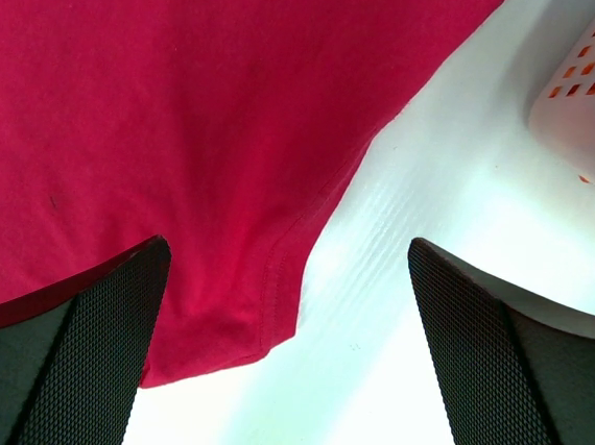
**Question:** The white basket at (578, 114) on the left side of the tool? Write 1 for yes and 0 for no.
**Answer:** 0

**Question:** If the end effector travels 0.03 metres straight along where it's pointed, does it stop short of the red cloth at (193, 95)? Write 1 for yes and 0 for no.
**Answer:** 1

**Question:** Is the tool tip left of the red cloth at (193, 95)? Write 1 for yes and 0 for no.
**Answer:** 0

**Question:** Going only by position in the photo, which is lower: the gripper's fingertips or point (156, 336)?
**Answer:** Point (156, 336).

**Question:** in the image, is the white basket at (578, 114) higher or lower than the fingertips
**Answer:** Higher.

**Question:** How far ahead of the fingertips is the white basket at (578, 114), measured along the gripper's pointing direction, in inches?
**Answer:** Approximately 1.9 inches.

